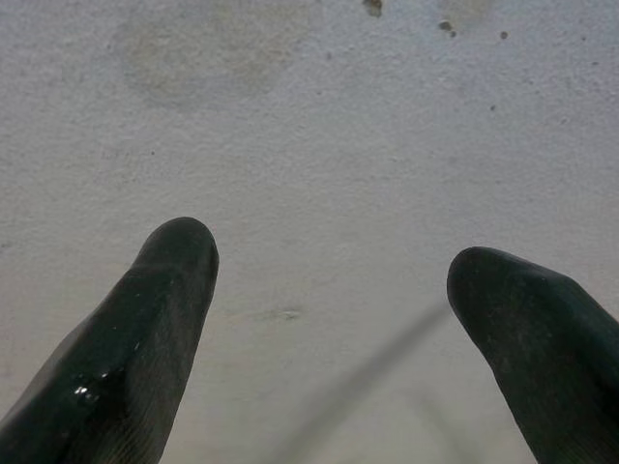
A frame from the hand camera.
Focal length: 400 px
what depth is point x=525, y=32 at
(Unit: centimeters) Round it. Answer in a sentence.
The range from the camera to point x=525, y=32 is 16 centimeters.

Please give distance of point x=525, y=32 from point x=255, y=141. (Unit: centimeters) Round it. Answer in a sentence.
A string stretched from point x=525, y=32 to point x=255, y=141 would measure 12 centimeters.

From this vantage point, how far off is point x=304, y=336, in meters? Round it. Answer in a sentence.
Seen from the camera, point x=304, y=336 lies at a depth of 0.28 meters.

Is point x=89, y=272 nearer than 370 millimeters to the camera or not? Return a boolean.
true

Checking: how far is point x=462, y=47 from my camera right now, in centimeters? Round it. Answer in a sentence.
The z-distance from the camera to point x=462, y=47 is 16 centimeters.

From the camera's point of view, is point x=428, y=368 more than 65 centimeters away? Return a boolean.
false

